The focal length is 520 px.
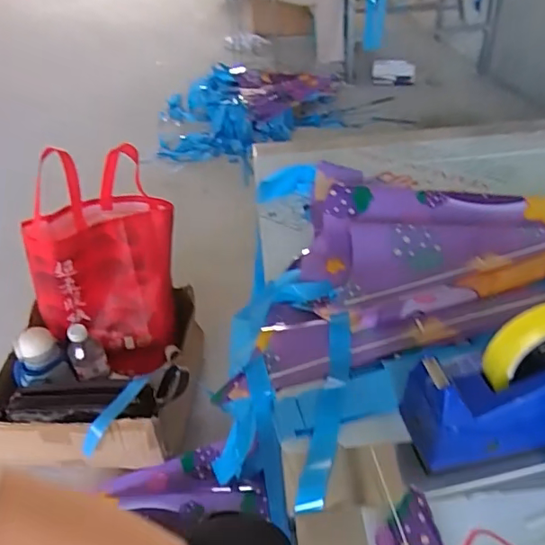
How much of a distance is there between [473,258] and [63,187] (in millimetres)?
735

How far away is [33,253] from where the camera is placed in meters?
0.977

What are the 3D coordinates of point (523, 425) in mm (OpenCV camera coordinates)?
(210, 128, 431)

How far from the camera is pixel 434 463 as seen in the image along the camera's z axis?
1.417 ft

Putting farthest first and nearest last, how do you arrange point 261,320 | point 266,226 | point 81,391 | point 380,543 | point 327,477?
point 81,391 > point 266,226 > point 261,320 > point 327,477 > point 380,543

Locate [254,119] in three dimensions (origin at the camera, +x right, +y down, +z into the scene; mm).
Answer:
(-79, -691, 2326)

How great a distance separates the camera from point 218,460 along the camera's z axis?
0.956m

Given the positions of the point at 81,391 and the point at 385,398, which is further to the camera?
the point at 81,391

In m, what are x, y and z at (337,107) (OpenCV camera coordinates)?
(0.341, -0.864, 2.701)

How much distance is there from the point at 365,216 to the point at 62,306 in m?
0.645

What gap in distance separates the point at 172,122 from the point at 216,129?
0.285m

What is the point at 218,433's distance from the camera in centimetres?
109.7

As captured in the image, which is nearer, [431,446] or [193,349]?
[431,446]

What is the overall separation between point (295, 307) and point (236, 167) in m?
1.667

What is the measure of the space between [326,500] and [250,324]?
0.829ft

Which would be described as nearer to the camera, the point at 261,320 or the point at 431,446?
the point at 431,446

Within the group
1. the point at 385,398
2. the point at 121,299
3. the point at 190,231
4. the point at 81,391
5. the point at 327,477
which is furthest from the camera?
the point at 190,231

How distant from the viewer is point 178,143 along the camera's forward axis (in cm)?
233.2

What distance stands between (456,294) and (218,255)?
3.797ft

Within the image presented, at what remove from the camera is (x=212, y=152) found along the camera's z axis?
2.289 m

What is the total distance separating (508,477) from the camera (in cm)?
44.6

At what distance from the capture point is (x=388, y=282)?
637mm

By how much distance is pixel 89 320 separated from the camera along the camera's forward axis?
1103 mm
